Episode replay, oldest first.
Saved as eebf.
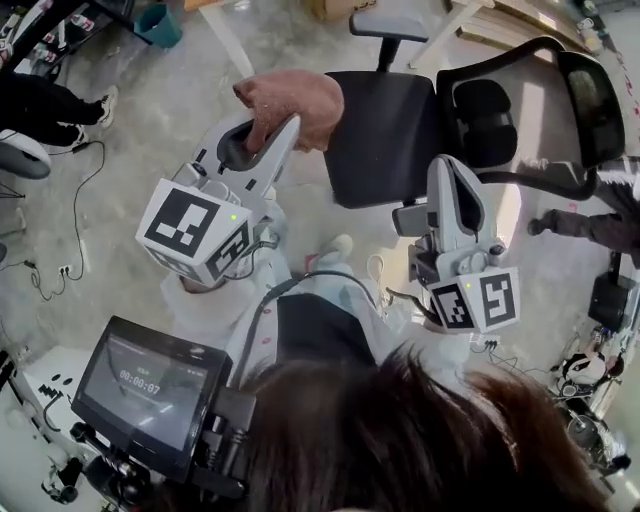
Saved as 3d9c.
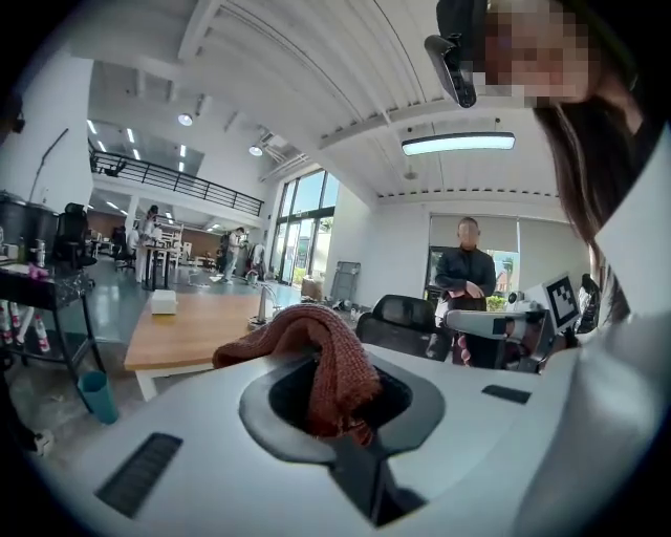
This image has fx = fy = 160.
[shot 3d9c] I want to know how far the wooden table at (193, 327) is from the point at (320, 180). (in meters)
About 5.78 m.
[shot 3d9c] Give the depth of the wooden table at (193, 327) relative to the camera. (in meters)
About 0.65 m.
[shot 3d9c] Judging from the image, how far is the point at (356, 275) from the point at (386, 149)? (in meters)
About 2.57 m.
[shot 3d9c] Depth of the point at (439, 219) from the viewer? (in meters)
About 2.89 m.
